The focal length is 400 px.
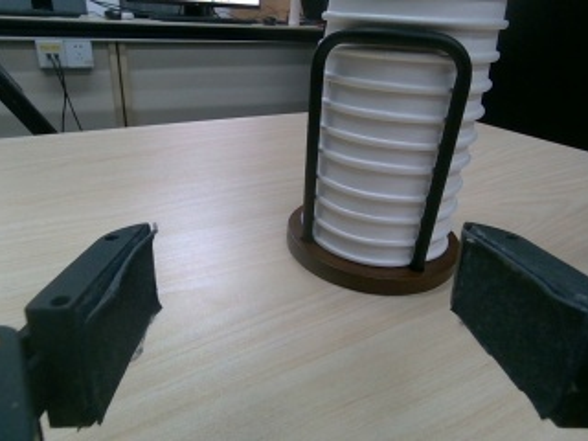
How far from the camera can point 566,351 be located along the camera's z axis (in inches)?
2.74

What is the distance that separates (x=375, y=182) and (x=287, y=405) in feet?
0.36

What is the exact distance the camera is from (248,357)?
0.566 ft

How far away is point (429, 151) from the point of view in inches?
7.60

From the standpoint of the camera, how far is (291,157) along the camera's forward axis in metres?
0.42

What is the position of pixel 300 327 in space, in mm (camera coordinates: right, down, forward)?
(3, 52, 192)

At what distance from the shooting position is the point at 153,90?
151.3 cm

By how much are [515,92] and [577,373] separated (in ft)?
2.77

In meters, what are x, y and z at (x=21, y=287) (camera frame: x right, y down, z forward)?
(-0.143, 0.035, 0.198)

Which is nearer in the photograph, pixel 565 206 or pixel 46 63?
pixel 565 206

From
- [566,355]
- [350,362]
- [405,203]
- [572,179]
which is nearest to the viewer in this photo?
[566,355]

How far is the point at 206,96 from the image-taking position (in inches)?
64.24

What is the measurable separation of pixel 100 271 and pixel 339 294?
16.2 cm

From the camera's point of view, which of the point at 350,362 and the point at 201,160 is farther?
the point at 201,160

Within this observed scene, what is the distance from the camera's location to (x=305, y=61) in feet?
5.87

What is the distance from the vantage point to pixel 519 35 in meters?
0.75

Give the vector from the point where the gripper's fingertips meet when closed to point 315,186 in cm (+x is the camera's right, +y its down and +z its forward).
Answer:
(1.0, -2.6, 11.0)

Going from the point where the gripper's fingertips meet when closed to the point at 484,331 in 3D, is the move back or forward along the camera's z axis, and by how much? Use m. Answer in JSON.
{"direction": "back", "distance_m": 0.023}

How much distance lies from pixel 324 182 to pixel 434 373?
106 millimetres

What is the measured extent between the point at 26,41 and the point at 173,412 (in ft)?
4.96

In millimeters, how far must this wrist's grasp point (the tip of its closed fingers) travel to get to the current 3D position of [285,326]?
89

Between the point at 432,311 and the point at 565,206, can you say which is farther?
the point at 565,206

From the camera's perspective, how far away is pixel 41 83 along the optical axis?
1.30 meters

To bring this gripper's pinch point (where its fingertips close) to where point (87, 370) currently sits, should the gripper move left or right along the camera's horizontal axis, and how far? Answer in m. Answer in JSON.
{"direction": "left", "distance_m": 0.034}

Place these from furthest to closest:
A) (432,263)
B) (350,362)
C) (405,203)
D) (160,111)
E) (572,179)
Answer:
(160,111) > (572,179) > (432,263) > (405,203) > (350,362)

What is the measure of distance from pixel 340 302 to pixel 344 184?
0.06 meters

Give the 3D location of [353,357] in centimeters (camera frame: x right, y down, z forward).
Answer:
(2.6, 6.1, 17.9)
